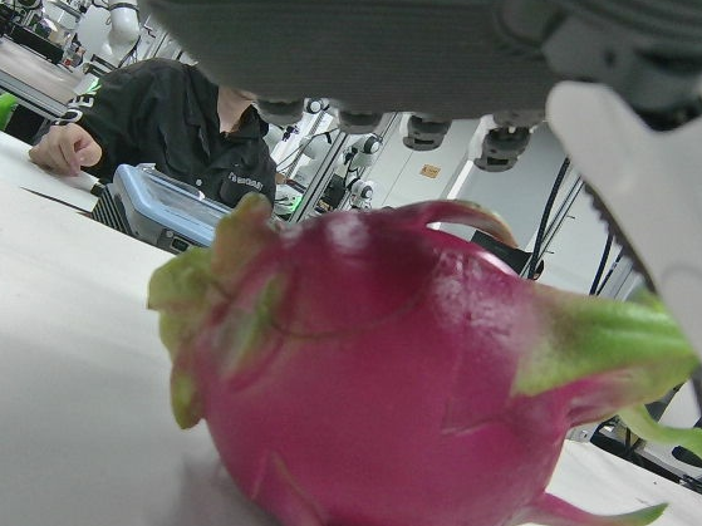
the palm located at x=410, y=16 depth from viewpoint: 7.9 cm
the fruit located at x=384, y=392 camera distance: 14.1 cm
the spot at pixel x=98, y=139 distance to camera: 121.6 cm
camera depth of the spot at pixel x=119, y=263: 33.3 cm
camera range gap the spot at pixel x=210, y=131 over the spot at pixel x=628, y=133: 131.6 cm
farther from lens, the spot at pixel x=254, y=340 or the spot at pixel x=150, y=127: the spot at pixel x=150, y=127
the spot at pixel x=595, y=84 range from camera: 7.5 cm
